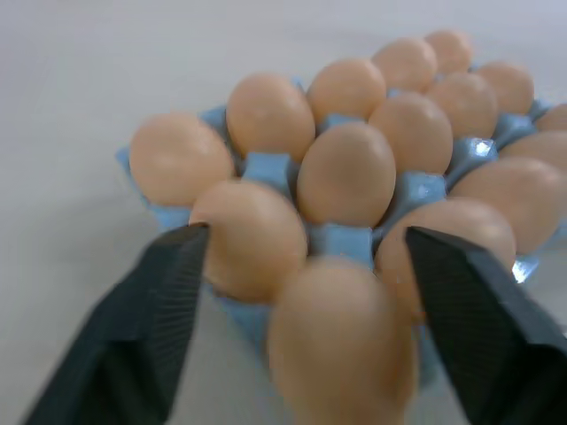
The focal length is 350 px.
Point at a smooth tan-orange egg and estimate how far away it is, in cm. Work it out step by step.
Pixel: (347, 172)
Edge pixels: (343, 224), (350, 122)
Size in pixels = √((350 − 343)² + (224 − 122)²) = 102 px
Real size ≈ 3.7 cm
Distance = focal length × real size / size in pixels = 350 × 3.7 / 102 = 12.7 cm
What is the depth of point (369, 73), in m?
0.161
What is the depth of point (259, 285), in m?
0.106
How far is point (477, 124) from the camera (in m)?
0.160
